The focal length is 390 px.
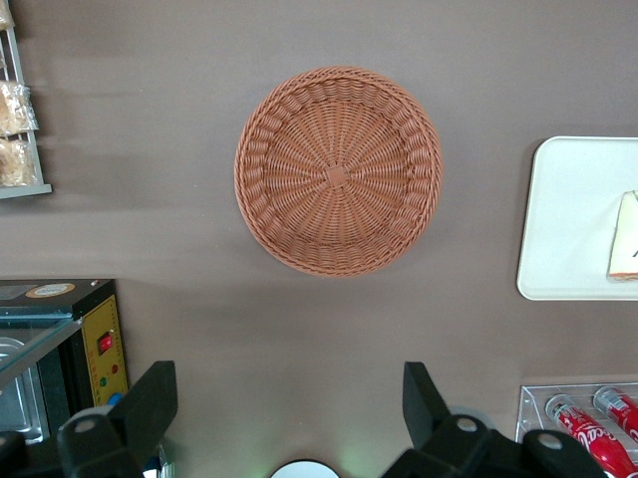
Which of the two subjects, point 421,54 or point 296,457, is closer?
point 421,54

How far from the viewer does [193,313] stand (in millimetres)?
645

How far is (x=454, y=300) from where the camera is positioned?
64.9 cm

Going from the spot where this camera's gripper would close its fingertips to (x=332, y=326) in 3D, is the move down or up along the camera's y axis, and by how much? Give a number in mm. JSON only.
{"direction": "down", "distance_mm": 87}

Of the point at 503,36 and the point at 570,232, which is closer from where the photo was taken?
the point at 503,36

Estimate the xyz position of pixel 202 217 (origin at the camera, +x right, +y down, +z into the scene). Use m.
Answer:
(-0.187, -0.042, 0.608)

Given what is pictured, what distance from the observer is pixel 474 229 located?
2.039 feet

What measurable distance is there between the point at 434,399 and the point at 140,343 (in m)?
0.648

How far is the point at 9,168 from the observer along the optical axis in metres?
0.548

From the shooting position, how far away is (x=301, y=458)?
0.712 metres

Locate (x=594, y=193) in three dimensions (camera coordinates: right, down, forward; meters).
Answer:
(0.434, -0.080, 0.610)

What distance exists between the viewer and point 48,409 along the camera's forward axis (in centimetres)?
52.5

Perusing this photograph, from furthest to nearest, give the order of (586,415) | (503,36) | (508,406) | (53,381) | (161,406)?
1. (508,406)
2. (586,415)
3. (503,36)
4. (53,381)
5. (161,406)

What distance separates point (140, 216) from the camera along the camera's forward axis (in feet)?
1.984

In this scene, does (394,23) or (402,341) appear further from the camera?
(402,341)

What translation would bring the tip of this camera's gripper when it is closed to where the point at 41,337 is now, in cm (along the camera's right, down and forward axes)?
(-32.3, 5.9, 29.5)

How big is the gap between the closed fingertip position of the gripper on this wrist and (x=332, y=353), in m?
0.523

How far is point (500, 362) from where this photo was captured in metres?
0.678

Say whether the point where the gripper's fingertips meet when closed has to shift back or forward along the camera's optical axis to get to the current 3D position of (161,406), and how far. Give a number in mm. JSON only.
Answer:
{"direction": "back", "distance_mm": 28}

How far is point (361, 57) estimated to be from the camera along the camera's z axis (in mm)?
558

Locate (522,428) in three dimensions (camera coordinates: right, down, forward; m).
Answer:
(0.369, 0.339, 0.705)

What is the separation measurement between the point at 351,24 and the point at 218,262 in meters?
0.409

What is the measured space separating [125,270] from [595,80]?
0.783 meters

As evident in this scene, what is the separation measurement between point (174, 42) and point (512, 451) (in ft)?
2.037

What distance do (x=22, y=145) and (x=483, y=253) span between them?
28.14 inches

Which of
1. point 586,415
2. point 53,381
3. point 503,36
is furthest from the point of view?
point 586,415

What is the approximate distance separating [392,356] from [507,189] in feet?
1.098
